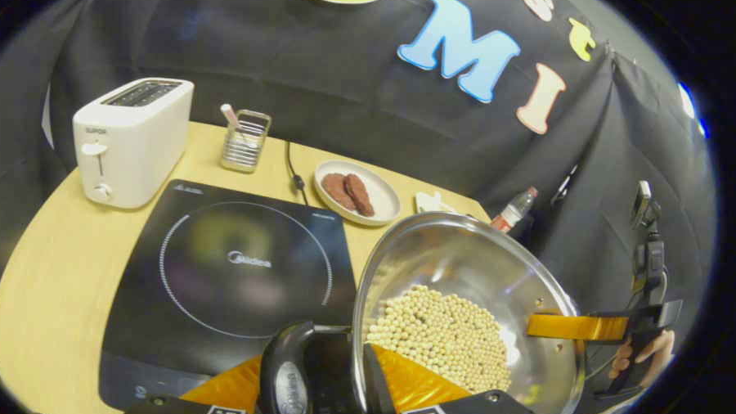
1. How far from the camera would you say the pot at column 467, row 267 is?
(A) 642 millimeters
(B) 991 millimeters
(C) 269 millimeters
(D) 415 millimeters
(C) 269 millimeters
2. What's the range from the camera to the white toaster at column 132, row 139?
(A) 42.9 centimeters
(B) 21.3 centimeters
(B) 21.3 centimeters
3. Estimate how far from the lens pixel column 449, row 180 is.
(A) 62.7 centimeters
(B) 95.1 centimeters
(B) 95.1 centimeters
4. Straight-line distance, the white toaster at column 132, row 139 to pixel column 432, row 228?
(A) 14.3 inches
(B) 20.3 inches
(A) 14.3 inches
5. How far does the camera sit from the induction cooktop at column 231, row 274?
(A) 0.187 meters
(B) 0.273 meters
(B) 0.273 meters
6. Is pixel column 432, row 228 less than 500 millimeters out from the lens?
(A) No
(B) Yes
(B) Yes
